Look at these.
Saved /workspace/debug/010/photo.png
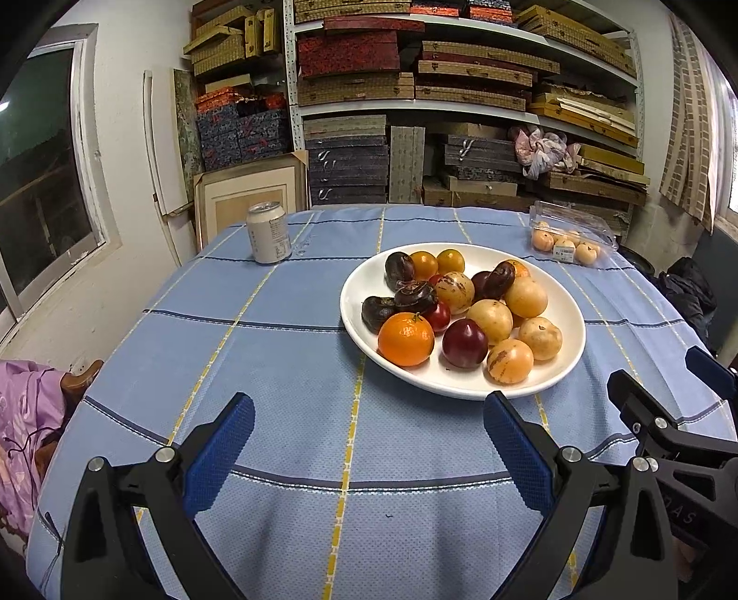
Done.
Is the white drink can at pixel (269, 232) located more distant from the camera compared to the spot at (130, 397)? Yes
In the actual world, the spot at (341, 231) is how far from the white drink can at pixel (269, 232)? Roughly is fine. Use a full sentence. A string stretched from the spot at (341, 231) to the white drink can at pixel (269, 232) would measure 16 cm.
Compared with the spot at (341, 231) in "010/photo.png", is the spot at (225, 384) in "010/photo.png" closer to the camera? Yes
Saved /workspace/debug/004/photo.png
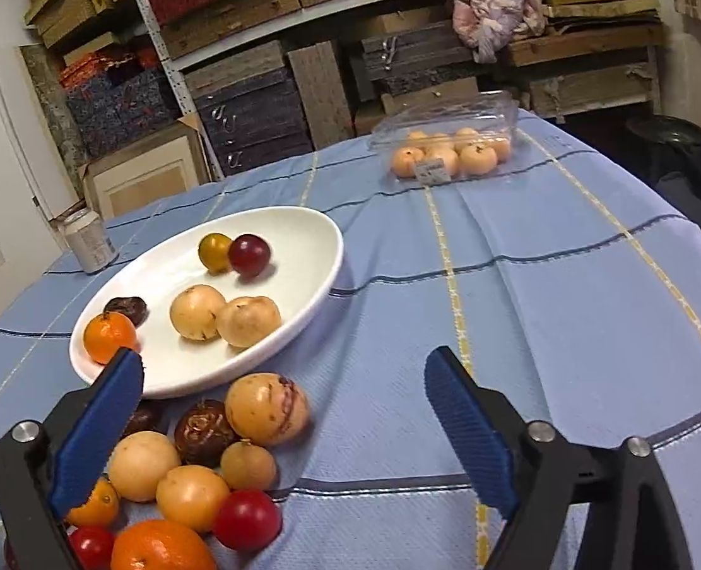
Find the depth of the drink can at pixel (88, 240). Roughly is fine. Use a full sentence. The drink can at pixel (88, 240) lies at roughly 47 cm from the camera.
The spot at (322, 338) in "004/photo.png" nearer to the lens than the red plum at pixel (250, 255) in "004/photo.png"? Yes
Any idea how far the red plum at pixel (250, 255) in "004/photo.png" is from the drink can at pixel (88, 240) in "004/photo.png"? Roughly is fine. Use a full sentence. The real-world distance between the red plum at pixel (250, 255) in "004/photo.png" and the drink can at pixel (88, 240) in "004/photo.png" is approximately 33 cm.
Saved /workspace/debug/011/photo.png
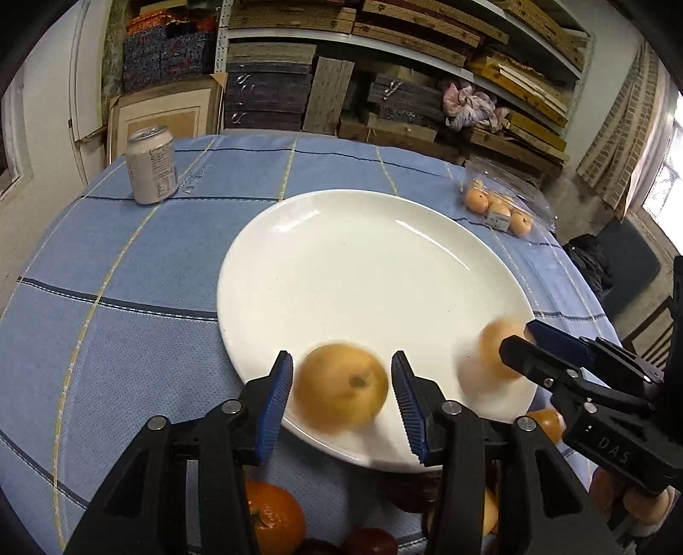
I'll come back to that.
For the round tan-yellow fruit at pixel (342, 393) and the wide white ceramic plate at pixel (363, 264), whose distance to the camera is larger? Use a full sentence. As for the round tan-yellow fruit at pixel (342, 393) and the wide white ceramic plate at pixel (363, 264), the farther away is the wide white ceramic plate.
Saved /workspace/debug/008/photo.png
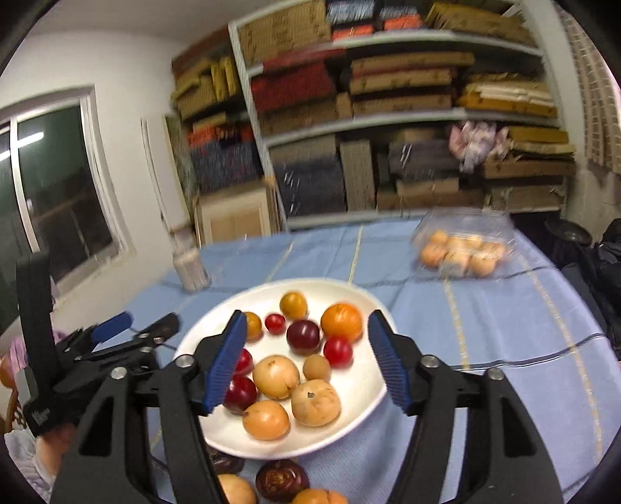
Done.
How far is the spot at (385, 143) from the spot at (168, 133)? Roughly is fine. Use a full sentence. As the crow flies, the spot at (385, 143) to the spot at (168, 133) is 144 cm.
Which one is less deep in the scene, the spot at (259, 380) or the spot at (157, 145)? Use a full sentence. Looking at the spot at (259, 380) and the spot at (157, 145), the camera sits closer to the spot at (259, 380).
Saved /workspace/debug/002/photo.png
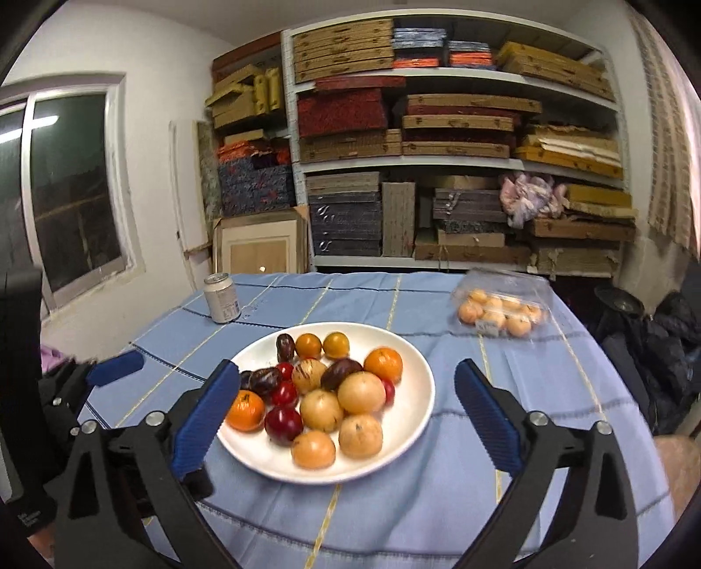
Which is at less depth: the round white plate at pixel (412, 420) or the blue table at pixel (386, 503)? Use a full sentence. Between the blue table at pixel (386, 503) and the round white plate at pixel (412, 420), the nearer to the camera turns out to be the blue table.
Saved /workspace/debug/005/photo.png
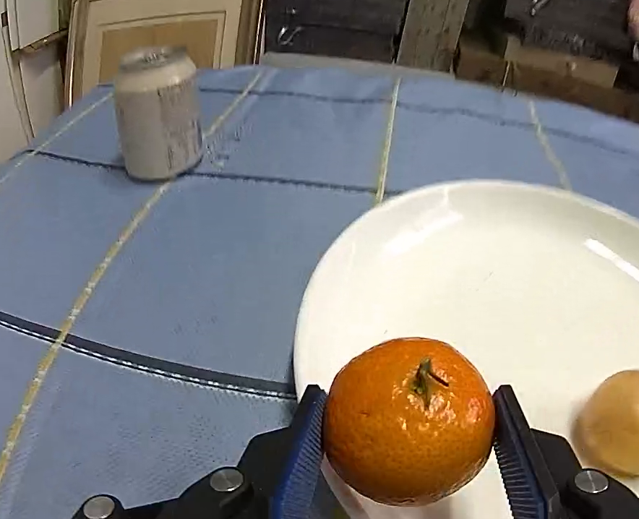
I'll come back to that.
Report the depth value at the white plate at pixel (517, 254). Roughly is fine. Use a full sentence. Looking through the camera, the white plate at pixel (517, 254) is about 25 cm away.
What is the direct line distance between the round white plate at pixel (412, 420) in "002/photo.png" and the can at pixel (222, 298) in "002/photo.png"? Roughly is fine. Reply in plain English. Straight-line distance, the round white plate at pixel (412, 420) in "002/photo.png" to the can at pixel (222, 298) in "002/photo.png": 41 cm.
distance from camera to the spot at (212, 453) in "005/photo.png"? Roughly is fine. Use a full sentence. The spot at (212, 453) in "005/photo.png" is at a depth of 17 cm.
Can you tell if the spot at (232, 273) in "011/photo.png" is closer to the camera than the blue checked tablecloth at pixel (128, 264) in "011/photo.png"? Yes
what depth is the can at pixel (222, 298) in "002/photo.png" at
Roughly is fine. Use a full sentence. The depth of the can at pixel (222, 298) in "002/photo.png" is 49 cm.
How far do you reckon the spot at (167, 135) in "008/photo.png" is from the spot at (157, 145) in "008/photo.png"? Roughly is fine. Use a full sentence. The direct distance between the spot at (167, 135) in "008/photo.png" and the spot at (157, 145) in "008/photo.png" works out to 12 cm.
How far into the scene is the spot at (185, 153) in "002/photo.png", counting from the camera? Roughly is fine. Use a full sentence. Along the camera's viewing axis, the spot at (185, 153) in "002/photo.png" is 126 cm out.
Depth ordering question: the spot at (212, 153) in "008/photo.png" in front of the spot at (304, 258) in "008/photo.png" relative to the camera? No
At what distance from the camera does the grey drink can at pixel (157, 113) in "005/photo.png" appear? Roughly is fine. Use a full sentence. The camera depth at the grey drink can at pixel (157, 113) in "005/photo.png" is 29 cm.
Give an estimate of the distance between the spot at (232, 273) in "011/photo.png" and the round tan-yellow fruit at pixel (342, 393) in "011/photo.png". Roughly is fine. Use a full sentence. The Euclidean distance from the spot at (232, 273) in "011/photo.png" to the round tan-yellow fruit at pixel (342, 393) in "011/photo.png" measures 11 cm.
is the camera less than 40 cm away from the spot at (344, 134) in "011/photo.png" No
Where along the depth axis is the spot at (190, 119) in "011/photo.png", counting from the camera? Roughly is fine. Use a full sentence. The spot at (190, 119) in "011/photo.png" sits 83 cm from the camera.
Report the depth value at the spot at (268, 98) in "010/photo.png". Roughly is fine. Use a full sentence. The z-distance from the camera to the spot at (268, 98) in "010/photo.png" is 125 cm.
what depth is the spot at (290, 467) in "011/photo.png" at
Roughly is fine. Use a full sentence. The range from the camera to the spot at (290, 467) in "011/photo.png" is 13 cm.
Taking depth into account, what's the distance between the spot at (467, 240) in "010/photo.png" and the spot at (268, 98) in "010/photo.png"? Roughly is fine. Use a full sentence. The straight-line distance between the spot at (467, 240) in "010/photo.png" and the spot at (268, 98) in "010/photo.png" is 149 cm.
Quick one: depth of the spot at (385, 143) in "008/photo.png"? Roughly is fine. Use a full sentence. The camera sees the spot at (385, 143) in "008/photo.png" at a depth of 118 cm.
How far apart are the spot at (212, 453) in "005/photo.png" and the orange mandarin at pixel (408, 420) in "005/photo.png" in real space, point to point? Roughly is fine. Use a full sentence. A straight line from the spot at (212, 453) in "005/photo.png" to the orange mandarin at pixel (408, 420) in "005/photo.png" would be 11 cm long.
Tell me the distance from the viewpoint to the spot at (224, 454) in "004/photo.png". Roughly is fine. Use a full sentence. The distance between the lens and the spot at (224, 454) in "004/photo.png" is 18 cm.
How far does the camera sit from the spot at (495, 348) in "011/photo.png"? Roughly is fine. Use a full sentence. The spot at (495, 348) in "011/photo.png" lies at roughly 15 cm from the camera.
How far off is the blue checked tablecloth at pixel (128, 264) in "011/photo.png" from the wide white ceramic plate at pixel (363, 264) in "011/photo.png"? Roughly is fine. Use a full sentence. The straight-line distance between the wide white ceramic plate at pixel (363, 264) in "011/photo.png" and the blue checked tablecloth at pixel (128, 264) in "011/photo.png" is 23 cm.
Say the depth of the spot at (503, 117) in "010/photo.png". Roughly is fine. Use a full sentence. As far as I can tell, the spot at (503, 117) in "010/photo.png" is 104 cm from the camera.
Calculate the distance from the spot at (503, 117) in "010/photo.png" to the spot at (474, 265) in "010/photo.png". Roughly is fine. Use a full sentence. The straight-line distance between the spot at (503, 117) in "010/photo.png" and the spot at (474, 265) in "010/photo.png" is 117 cm.
